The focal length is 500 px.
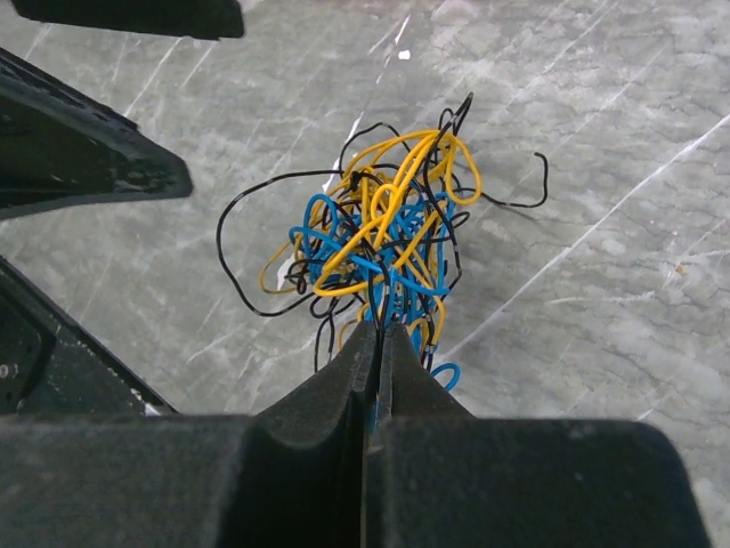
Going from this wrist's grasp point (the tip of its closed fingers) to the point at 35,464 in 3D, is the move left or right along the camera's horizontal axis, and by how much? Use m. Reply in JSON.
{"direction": "left", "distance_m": 0.026}

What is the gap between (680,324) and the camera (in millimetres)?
201

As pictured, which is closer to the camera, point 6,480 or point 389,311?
point 6,480

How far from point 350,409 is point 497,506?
0.05 meters

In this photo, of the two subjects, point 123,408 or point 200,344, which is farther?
point 123,408

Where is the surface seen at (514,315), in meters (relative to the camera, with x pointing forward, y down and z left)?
(0.233, 0.020, -0.072)

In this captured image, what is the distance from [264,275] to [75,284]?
17.2 centimetres

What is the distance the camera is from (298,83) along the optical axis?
0.997 ft

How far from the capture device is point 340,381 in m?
0.10

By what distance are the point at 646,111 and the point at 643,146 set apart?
1.7 centimetres

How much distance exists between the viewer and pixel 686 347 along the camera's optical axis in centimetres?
20.0

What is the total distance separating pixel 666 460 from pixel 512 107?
0.24m

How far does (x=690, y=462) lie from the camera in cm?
19.6

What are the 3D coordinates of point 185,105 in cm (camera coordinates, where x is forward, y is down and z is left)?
(34.5, -11.5, 12.2)

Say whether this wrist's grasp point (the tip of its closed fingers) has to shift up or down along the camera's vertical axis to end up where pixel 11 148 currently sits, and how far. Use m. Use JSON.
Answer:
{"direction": "up", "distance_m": 0.046}

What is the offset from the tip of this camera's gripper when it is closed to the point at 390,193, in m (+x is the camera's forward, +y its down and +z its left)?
(0.008, -0.044, -0.003)

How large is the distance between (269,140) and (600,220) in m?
0.20

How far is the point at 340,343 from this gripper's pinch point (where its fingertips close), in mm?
128

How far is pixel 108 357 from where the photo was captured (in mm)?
363

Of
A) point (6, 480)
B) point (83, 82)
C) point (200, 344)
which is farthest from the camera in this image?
point (83, 82)

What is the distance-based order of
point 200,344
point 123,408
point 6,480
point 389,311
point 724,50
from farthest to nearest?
point 123,408 > point 200,344 > point 724,50 > point 389,311 > point 6,480

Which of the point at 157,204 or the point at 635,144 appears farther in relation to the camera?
the point at 157,204

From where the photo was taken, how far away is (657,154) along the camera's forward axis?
21.1 centimetres

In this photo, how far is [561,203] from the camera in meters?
0.23

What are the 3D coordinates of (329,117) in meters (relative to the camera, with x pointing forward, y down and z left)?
(0.291, -0.092, 0.021)

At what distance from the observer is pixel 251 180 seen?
0.31 m

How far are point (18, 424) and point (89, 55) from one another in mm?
447
